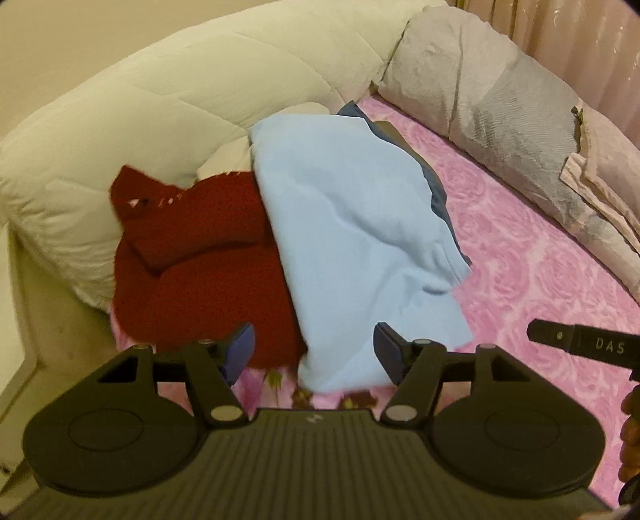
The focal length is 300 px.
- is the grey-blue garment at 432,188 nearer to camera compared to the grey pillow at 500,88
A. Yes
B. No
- A.
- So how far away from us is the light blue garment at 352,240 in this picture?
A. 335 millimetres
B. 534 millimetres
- A.
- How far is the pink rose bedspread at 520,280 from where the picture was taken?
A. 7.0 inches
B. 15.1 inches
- B.
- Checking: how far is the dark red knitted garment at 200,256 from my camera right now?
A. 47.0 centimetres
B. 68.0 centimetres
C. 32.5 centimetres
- C.
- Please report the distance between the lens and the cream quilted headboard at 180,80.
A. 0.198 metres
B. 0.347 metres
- B.
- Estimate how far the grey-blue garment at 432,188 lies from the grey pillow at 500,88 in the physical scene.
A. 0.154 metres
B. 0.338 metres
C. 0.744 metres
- B.
